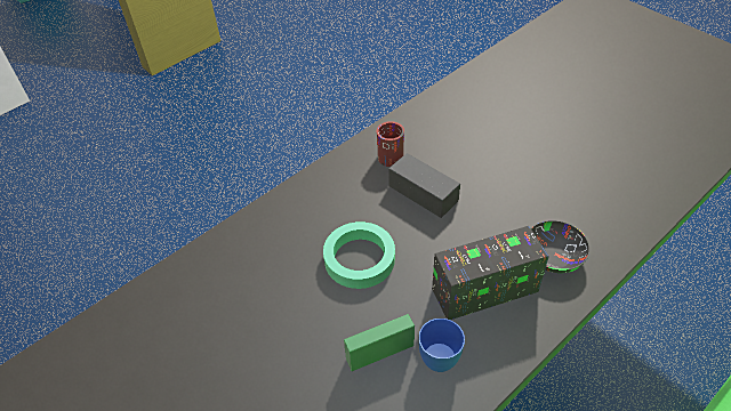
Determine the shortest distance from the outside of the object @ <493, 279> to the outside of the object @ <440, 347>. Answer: 29 mm.
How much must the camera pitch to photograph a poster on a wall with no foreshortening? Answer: 49°.
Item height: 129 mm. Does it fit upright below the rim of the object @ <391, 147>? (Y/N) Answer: N.
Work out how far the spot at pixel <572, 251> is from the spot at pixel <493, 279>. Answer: 175 mm.
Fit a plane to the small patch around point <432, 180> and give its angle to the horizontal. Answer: 0°.
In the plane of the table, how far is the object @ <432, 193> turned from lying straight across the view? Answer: 42°.
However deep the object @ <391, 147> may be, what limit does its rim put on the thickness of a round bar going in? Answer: 39 mm.
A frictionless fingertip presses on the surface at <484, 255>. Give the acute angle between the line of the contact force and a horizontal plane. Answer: 90°.
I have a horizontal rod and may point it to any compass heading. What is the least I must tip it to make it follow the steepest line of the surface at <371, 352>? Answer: 90°.
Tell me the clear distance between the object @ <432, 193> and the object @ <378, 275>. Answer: 89 mm.
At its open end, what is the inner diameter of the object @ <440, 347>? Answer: 55 mm.
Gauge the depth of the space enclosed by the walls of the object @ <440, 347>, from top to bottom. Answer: 50 mm.
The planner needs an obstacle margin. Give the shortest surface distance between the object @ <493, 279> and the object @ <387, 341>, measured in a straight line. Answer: 59 mm.
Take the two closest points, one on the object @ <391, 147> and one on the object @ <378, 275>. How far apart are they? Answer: 146 mm.
